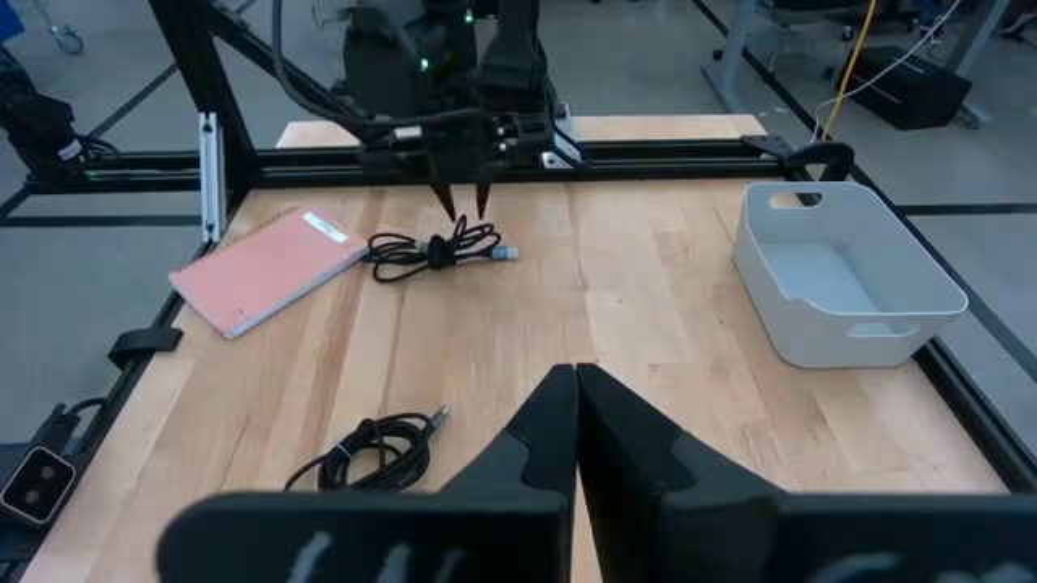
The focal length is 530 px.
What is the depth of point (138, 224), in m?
1.915
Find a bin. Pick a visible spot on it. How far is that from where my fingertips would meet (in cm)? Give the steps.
Where the fingertips would meet: pixel (572, 383), depth: about 10.9 cm
Bin: pixel (843, 272), depth: about 55.6 cm
Forward = object depth - fingertip depth = 55.6 - 10.9 = 44.7 cm
Right of the fingertips: about 33.3 cm
Down from the fingertips: about -4.1 cm
Distance = sqrt(forward^2 + right^2 + down^2) = sqrt(44.7^2 + 33.3^2 + (-4.1)^2) = 55.9 cm
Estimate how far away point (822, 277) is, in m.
0.550
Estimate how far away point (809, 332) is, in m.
0.442
